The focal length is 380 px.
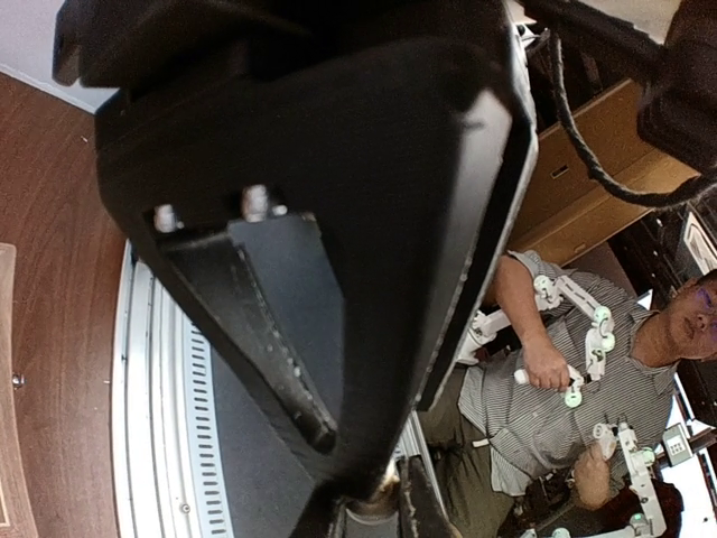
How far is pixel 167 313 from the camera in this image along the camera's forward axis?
0.426 meters

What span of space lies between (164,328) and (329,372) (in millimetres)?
288

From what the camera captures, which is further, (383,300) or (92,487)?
(92,487)

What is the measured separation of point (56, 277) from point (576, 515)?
116.8 cm

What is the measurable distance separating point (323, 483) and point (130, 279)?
0.437 m

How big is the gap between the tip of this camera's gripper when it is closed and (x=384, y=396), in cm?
5.6

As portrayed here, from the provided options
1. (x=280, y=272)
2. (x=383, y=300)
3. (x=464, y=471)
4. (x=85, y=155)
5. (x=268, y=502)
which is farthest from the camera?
(x=464, y=471)

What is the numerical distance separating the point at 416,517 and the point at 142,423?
1.243 feet

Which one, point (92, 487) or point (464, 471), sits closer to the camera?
point (92, 487)

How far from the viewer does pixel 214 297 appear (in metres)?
0.064

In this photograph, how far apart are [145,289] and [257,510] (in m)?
0.300

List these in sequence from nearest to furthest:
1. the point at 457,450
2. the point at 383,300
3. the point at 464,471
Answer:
the point at 383,300 < the point at 464,471 < the point at 457,450

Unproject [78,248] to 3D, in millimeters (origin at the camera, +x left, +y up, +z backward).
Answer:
(347, 37, -360)

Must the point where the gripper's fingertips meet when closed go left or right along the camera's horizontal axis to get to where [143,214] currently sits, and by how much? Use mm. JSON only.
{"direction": "left", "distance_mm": 37}

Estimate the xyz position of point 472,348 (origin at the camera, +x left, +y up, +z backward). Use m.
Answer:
(-0.278, -0.184, -0.979)

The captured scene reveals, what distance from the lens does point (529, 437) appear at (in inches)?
32.38

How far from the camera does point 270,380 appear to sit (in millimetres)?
69

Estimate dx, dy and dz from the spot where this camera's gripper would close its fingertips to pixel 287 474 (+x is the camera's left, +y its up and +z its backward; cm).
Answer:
(10.6, -19.8, -34.3)

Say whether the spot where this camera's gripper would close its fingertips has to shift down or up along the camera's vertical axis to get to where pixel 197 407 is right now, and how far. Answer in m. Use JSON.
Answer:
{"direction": "down", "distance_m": 0.096}

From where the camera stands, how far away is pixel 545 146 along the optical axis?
240.7 cm

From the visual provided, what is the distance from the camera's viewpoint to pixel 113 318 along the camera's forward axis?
363 mm

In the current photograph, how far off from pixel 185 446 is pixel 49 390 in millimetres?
159

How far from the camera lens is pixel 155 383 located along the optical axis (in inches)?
14.42

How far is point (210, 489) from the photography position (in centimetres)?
34.6

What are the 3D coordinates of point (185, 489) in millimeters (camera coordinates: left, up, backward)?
(193, -221, -325)

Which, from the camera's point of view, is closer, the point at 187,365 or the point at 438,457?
the point at 187,365

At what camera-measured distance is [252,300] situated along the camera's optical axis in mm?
71
